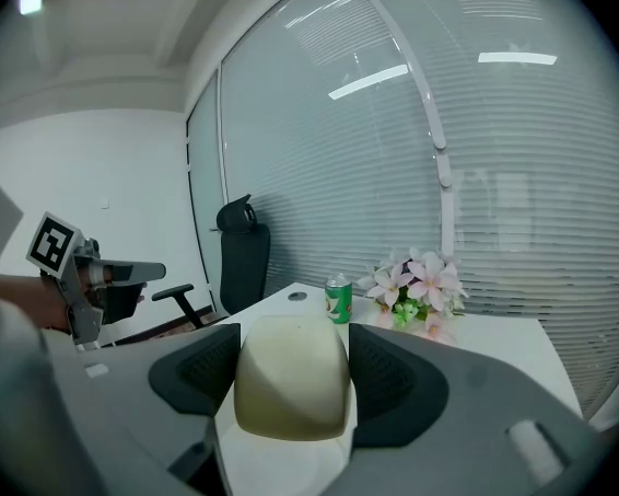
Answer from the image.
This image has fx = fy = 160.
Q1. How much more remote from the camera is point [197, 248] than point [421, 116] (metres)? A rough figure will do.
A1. 1.33

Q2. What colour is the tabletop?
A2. The tabletop is white.

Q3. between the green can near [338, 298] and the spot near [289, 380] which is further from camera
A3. green can

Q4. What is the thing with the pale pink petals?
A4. A bunch of flowers.

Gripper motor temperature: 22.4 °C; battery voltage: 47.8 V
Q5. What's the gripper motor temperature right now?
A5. 22.4 °C

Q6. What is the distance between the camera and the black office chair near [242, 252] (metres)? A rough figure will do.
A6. 0.75

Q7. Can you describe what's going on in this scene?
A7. A gripper is holding a rounded, pale cream object between its dark jaws above a table. Farther back on the table are a drink can and some artificial-looking flowers, with an office chair nearby. Behind them are large glass panels with horizontal blinds, and another gripper with a square black-and-white marker is at the left.

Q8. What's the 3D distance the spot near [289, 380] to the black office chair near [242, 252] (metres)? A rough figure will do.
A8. 0.76

